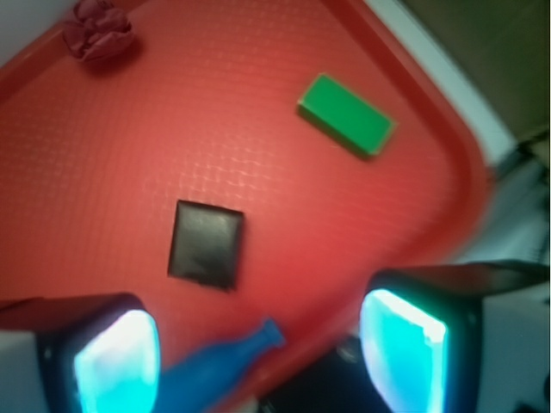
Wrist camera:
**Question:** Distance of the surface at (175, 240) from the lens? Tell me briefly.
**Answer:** Around 6.8 inches.

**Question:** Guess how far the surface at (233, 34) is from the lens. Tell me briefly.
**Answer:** 8.3 inches from the camera.

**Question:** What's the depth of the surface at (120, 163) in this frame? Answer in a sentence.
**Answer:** That's 8.0 inches.

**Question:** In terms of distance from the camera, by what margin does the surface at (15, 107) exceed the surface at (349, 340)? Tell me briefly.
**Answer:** Something like 1.3 inches.

